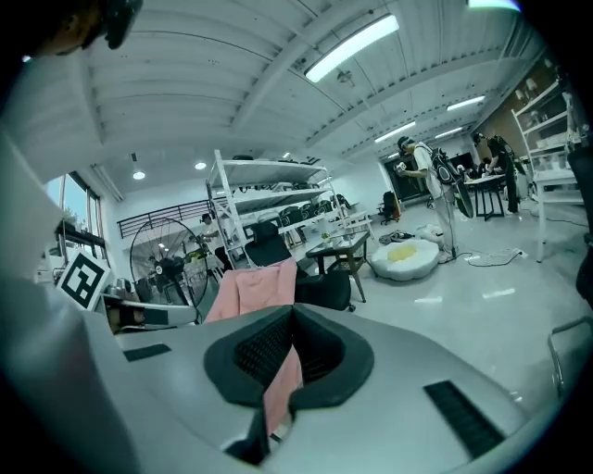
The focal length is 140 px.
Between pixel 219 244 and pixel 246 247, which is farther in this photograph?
pixel 219 244

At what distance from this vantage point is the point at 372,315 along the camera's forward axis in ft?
3.644

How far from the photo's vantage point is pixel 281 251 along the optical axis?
1.305 meters

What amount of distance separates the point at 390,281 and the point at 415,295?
0.417 metres

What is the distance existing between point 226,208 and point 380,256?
2.012 meters

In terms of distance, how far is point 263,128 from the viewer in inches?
87.32

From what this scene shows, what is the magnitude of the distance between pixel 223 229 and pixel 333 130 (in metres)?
3.076

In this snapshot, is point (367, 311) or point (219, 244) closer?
point (367, 311)

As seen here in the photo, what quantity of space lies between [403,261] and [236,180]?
2344 millimetres

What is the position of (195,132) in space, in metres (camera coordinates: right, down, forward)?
(-1.460, -1.521, 1.582)

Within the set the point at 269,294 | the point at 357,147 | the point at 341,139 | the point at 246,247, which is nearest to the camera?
the point at 269,294

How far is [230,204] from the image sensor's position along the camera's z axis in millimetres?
1219

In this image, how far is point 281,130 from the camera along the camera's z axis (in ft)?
8.038

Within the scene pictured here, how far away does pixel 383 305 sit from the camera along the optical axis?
116.5 cm

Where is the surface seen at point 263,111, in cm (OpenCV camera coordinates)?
(-47.4, -197.7, 181.4)

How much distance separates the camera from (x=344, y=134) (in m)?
3.224

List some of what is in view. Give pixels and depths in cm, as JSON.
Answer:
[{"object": "pink cushion", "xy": [248, 287], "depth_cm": 82.7}]

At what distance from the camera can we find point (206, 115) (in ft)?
4.724
